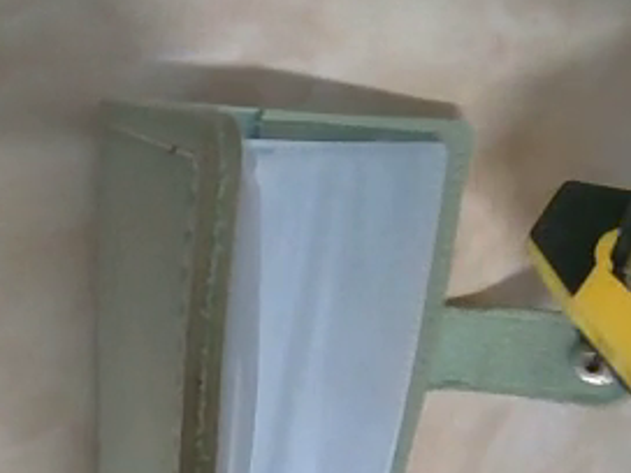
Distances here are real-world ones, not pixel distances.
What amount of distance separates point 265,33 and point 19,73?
0.045m

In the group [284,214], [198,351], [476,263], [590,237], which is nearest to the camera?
[198,351]

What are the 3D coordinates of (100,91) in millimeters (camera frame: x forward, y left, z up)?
(147, 35, 23)

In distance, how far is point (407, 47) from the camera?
7.26 inches

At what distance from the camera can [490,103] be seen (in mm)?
203

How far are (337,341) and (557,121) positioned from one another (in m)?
0.076

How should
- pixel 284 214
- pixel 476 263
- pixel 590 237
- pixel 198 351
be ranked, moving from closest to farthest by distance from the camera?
pixel 198 351 → pixel 284 214 → pixel 590 237 → pixel 476 263

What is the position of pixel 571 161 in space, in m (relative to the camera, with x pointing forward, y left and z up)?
(0.226, -0.058, 0.017)

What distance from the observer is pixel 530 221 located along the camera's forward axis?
8.81 inches

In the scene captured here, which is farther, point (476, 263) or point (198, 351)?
point (476, 263)

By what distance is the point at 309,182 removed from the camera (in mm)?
168

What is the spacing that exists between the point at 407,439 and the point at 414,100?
2.92 inches

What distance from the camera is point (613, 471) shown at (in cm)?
28.7

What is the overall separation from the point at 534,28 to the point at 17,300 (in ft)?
0.401

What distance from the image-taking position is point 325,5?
0.557 feet

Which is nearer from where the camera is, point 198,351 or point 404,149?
point 198,351

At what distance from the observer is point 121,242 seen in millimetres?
133

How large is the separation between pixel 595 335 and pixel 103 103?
110 millimetres

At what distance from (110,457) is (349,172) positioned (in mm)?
68

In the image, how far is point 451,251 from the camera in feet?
0.655

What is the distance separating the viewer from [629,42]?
22.5 centimetres

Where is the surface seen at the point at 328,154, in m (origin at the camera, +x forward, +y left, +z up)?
(0.170, -0.002, 0.015)

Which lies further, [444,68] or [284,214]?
[444,68]
